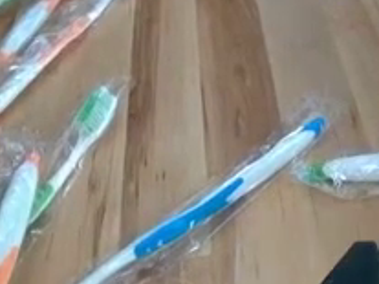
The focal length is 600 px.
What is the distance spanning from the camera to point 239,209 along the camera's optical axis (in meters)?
0.294

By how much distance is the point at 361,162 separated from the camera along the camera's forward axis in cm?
28.8

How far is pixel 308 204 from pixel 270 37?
14.5cm

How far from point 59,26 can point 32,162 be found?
139mm

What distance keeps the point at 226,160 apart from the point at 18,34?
0.643 feet

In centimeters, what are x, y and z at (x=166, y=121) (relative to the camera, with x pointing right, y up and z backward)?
(-1.2, 1.1, -35.4)

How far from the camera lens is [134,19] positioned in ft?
1.451

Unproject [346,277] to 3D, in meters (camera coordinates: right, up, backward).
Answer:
(0.023, -0.020, -0.084)

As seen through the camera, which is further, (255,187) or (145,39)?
(145,39)

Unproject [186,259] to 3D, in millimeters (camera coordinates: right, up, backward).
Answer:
(-1, -54, -282)

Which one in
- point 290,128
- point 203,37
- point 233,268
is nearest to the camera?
point 233,268

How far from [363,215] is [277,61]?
13.4cm

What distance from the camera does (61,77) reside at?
1.335 feet

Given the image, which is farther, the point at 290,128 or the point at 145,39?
the point at 145,39

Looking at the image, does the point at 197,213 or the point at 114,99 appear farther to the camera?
the point at 114,99

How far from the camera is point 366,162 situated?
287mm

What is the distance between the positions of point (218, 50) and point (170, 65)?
32 millimetres

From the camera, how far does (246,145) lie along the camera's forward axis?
0.326m

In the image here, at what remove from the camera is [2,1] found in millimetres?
480

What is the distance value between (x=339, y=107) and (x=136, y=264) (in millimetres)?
140

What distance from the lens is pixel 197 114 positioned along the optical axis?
35.4 centimetres

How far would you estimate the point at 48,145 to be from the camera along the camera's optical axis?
0.360 meters

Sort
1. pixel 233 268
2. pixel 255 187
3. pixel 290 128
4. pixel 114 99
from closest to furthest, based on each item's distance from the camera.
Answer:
pixel 233 268
pixel 255 187
pixel 290 128
pixel 114 99
